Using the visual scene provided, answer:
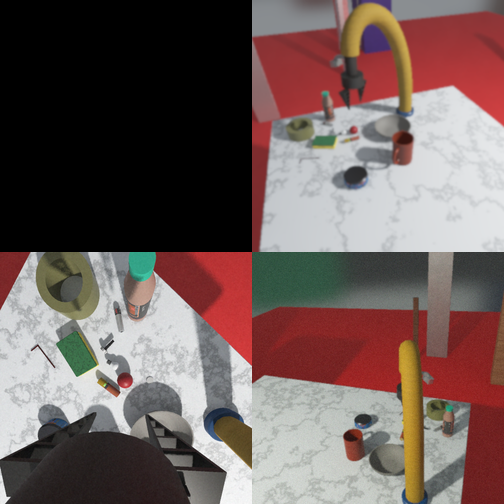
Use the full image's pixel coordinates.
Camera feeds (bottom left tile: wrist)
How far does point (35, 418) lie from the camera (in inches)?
13.49

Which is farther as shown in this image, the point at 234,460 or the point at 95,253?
the point at 234,460

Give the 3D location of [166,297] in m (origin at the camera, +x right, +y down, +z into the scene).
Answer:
(0.094, -0.186, 0.261)

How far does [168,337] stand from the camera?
277 millimetres

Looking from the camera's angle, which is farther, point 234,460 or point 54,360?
point 234,460

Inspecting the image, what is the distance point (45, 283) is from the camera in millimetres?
227

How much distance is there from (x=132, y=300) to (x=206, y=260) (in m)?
1.084

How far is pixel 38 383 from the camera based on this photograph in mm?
320

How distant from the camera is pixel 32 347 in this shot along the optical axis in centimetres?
30.1

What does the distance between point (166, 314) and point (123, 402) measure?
0.248 metres

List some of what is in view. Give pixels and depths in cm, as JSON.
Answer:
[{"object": "bulb", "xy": [113, 364], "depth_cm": 27.9}, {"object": "ball", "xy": [124, 380], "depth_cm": 26.4}, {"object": "bolt", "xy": [107, 347], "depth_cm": 27.7}, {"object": "sponge", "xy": [77, 353], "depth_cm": 27.3}, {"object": "coin", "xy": [150, 380], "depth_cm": 29.8}, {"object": "bottle", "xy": [139, 284], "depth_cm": 14.7}]

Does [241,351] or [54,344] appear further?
[241,351]

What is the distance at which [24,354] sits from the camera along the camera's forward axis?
30.6cm

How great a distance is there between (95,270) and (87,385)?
0.273 m

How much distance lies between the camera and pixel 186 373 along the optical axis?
29.1cm

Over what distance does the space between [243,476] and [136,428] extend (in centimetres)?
36.5

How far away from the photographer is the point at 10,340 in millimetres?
301

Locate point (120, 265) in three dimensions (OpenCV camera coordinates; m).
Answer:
(-0.012, -0.252, 0.254)
